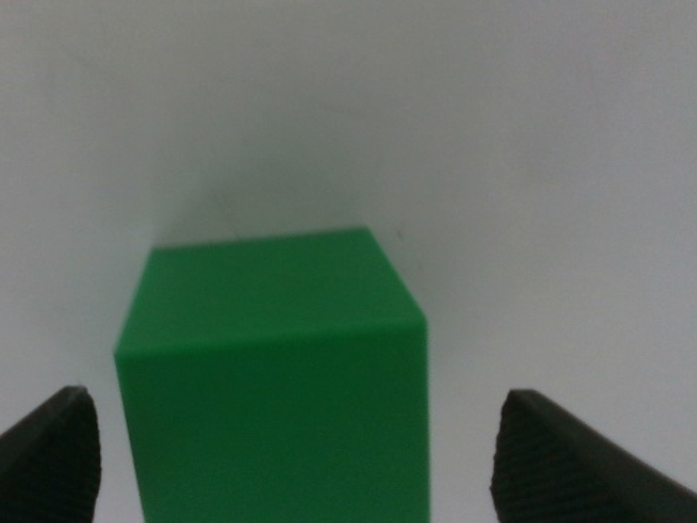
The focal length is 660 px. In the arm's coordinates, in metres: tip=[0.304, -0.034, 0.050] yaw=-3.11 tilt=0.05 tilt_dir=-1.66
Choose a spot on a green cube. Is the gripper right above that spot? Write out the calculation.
Green cube: at (272, 379)
Going straight down, the gripper lands at: (300, 436)
Gap right in the image ≈ -0.005 m
Gap up in the image ≈ 0.017 m
Image right, in the arm's axes = (cos(yaw), sin(yaw)) = (cos(-3.11), sin(-3.11)) = (-1.000, -0.032)
Image up, in the arm's axes = (-sin(yaw), cos(yaw)) = (0.032, -1.000)
Move = gap right · image right + gap up · image up = -0.005 · (-1.000, -0.032) + 0.017 · (0.032, -1.000) = (0.006, -0.017) m
New position = tip + move = (0.304, -0.034) + (0.006, -0.017) = (0.310, -0.051) m
Distance to move = √(0.006² + (-0.017)²) = 0.018 m
Lined up (within 0.02 m)? 0.018 < 0.02, so yes
